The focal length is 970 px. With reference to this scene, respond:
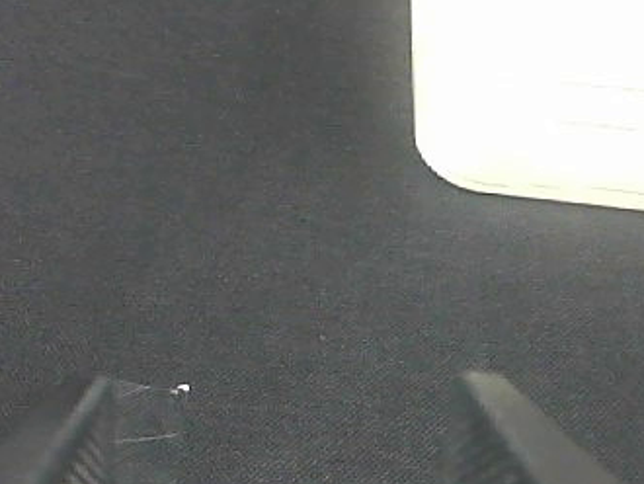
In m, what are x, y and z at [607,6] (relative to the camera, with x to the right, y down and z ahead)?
(0.105, -0.087, 0.364)

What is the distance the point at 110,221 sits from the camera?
1.398ft

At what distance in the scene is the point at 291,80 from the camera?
491 mm

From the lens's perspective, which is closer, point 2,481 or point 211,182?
point 2,481

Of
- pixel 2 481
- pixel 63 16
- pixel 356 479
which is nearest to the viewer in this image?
pixel 2 481

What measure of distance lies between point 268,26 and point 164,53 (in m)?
0.059

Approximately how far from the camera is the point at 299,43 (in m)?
0.507

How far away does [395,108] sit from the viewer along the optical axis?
489 mm

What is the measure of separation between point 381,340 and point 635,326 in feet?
0.367

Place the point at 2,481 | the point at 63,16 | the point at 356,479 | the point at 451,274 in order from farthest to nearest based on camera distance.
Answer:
the point at 63,16 → the point at 451,274 → the point at 356,479 → the point at 2,481

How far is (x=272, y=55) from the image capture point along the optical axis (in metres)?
0.500

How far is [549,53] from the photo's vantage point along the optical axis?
386 millimetres

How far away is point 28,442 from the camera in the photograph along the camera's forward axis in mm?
101

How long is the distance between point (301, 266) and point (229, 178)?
0.188 ft

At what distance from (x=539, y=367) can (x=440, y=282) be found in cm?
5.5

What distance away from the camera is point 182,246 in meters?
0.424

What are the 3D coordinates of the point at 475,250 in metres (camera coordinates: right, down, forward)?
(0.069, 0.004, 0.443)

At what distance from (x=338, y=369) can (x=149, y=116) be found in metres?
0.158

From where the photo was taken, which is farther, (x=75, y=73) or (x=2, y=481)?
(x=75, y=73)

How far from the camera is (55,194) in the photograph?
431 mm

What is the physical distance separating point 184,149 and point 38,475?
368 millimetres

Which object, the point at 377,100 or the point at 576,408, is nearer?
the point at 576,408

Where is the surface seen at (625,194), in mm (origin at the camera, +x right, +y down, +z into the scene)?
(139, -22, 456)
